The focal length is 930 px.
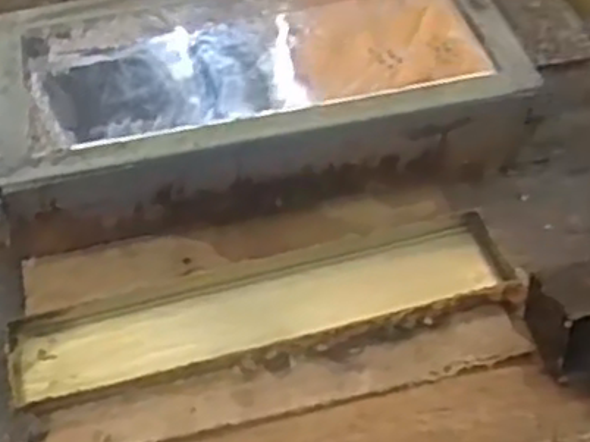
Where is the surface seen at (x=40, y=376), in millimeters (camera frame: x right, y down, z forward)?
(-149, 91, 538)

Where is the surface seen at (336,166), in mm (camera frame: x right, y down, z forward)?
(26, -34, 588)

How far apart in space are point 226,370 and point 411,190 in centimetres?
17.7

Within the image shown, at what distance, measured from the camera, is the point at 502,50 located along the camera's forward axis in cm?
59.9

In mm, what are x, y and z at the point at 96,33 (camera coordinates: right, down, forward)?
(-135, -128, 618)

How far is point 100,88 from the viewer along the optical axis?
1.910ft

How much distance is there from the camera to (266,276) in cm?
58.5

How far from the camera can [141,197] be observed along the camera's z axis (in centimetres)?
55.9

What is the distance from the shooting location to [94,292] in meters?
0.572

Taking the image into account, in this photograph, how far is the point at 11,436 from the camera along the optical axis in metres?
0.520

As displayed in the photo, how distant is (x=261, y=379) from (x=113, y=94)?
0.199m

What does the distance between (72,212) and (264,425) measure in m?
0.169

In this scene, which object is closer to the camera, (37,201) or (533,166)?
(37,201)

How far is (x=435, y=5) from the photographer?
62.8 cm

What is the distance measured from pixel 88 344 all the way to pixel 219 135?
0.147 metres

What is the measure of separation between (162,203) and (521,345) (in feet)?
0.740

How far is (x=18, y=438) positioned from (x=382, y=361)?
0.211 metres

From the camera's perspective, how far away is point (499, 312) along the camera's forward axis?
1.881ft

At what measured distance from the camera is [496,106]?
58.0 cm

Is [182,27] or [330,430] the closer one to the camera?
[330,430]

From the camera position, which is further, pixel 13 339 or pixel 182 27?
pixel 182 27
